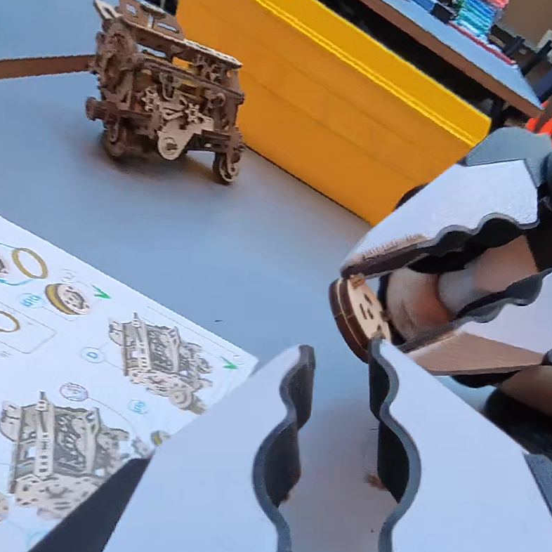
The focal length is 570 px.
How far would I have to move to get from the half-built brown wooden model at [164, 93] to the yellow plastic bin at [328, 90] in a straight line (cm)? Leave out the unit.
15.2

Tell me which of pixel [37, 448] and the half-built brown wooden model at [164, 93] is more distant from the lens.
half-built brown wooden model at [164, 93]

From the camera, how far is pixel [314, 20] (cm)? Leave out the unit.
66.8

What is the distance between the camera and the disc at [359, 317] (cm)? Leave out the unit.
15.2

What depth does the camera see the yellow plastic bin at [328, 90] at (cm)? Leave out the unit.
48.8

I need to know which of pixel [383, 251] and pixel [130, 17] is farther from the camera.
pixel [130, 17]

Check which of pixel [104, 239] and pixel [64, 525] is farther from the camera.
pixel [104, 239]

